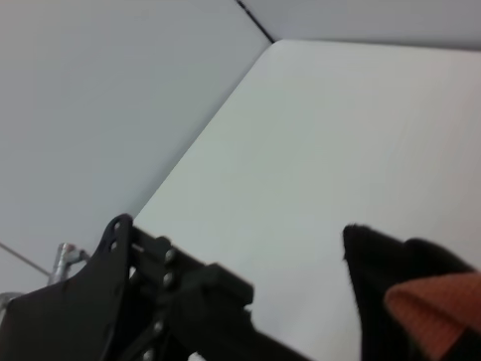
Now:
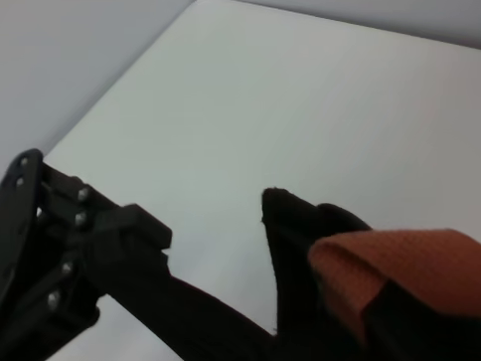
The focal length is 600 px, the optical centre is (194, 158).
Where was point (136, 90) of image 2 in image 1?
[221, 139]
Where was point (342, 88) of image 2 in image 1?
[424, 111]
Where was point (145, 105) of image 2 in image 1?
[230, 152]
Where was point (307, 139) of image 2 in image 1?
[394, 168]
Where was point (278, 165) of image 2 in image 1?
[366, 197]
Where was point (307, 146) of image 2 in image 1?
[394, 175]
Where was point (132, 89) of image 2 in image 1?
[217, 137]
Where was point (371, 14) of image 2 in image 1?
[446, 34]
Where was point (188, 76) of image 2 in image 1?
[268, 118]
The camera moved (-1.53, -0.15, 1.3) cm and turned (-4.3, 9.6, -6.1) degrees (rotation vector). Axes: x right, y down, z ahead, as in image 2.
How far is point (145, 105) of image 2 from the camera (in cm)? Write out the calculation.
Match in image 1: (230, 152)
Lens distortion: small
Corrected for the turn = (230, 152) rotated by (4.3, -9.6, 6.1) degrees = (132, 105)
Shift in x = 132 - 145 = -13 px
Pixels from centre = 132 - 194 = -62 px
Depth = (focal length × move right - pixels from centre × move ahead) / shift = (600 × (-1.53) - (-62) × 1.3) / (-13) = (-918 - (-80.6)) / (-13) = -837.4 / (-13) = 64.4 cm
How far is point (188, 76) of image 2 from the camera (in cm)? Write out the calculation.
Match in image 1: (268, 118)
Lens distortion: small
Corrected for the turn = (268, 118) rotated by (4.3, -9.6, 6.1) degrees = (174, 76)
Shift in x = 174 - 188 = -14 px
Pixels from centre = 174 - 194 = -20 px
Depth = (focal length × move right - pixels from centre × move ahead) / shift = (600 × (-1.53) - (-20) × 1.3) / (-14) = (-918 - (-26)) / (-14) = -892 / (-14) = 63.7 cm
